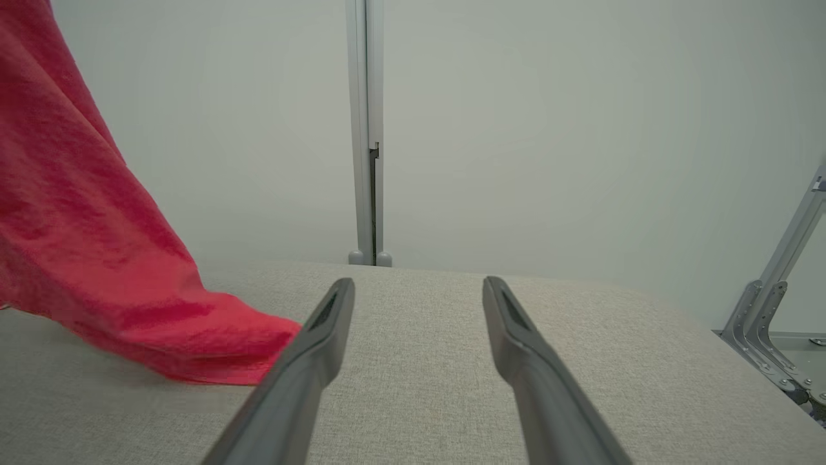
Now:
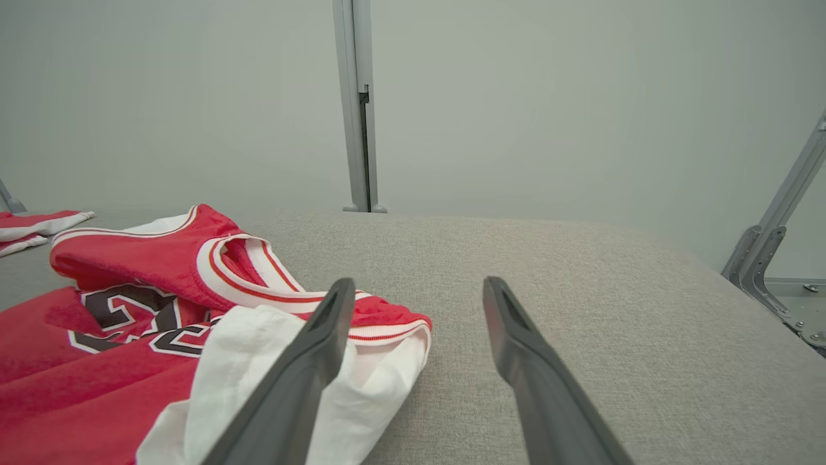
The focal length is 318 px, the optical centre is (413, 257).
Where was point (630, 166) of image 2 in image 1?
[630, 221]
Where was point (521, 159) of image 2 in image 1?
[523, 213]
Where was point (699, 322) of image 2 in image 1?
[703, 398]
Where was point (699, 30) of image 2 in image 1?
[692, 98]
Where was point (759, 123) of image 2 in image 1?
[753, 183]
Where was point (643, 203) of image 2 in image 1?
[644, 257]
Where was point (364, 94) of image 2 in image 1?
[374, 150]
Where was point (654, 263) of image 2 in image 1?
[656, 331]
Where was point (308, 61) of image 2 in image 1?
[322, 119]
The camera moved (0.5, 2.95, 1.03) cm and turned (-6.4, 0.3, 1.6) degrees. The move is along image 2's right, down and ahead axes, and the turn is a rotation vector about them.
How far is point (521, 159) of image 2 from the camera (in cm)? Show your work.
Match in image 1: (523, 213)
Lens distortion: small
With the camera's turn undone = (523, 213) rotated by (6.4, -0.3, -1.6) degrees = (522, 173)
Disparity in y = 173 - 159 = 14 px
Pixels from centre = 173 - 257 = -84 px
Depth = (focal length * move down - pixels from centre * move ahead) / disparity = (318 * 2.95 - (-84) * 1.03) / 14 = (938.1 - (-86.52)) / 14 = 1024.62 / 14 = 73.2 cm
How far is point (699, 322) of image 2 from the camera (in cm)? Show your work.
Match in image 1: (703, 398)
Lens distortion: too large to triangulate
Estimated depth: about 27.1 cm
